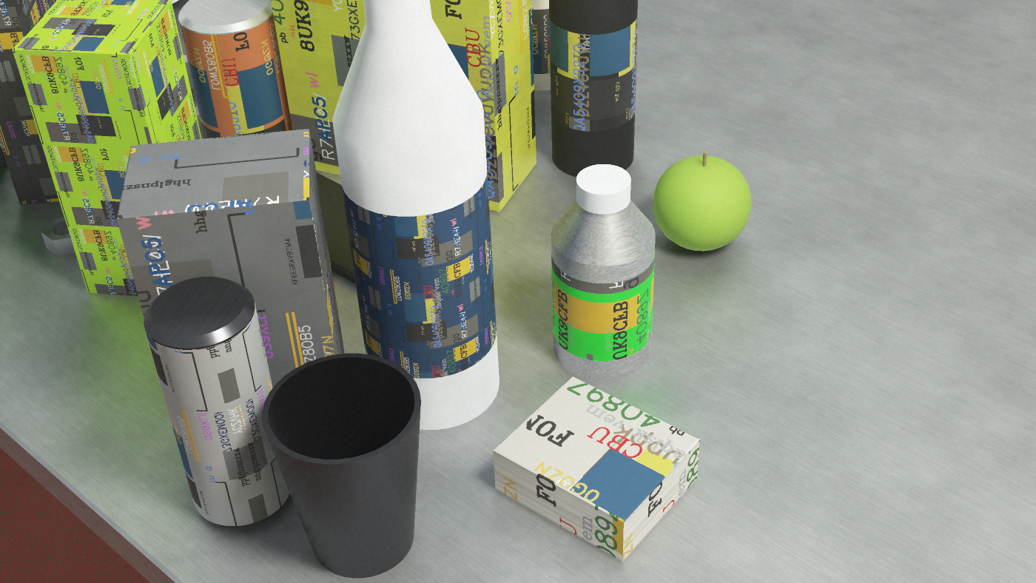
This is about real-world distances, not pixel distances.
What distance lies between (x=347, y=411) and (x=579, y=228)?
0.537ft

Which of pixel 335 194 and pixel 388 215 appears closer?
pixel 388 215

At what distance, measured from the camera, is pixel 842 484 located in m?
0.702

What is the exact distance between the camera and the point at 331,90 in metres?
0.903

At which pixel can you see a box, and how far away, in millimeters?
(596, 466), 675 millimeters

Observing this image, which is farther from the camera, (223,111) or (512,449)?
(223,111)

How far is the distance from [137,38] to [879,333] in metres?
0.473

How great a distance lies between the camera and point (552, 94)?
0.918 m

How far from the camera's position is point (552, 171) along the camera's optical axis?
3.103 feet

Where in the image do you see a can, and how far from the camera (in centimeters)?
[217, 397], 63.0 centimeters

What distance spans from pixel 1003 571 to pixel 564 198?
39.6cm

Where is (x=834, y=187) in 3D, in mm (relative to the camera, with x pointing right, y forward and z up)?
(223, 918, 73)

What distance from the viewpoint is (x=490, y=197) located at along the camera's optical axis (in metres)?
0.903

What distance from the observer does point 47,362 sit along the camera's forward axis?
2.629ft

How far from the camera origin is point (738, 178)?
840 millimetres

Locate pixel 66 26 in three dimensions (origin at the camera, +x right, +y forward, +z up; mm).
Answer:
(-263, 759, 154)

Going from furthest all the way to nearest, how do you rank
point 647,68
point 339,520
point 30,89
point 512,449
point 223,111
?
point 647,68 → point 223,111 → point 30,89 → point 512,449 → point 339,520

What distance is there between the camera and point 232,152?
0.665 m

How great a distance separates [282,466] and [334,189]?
0.343m
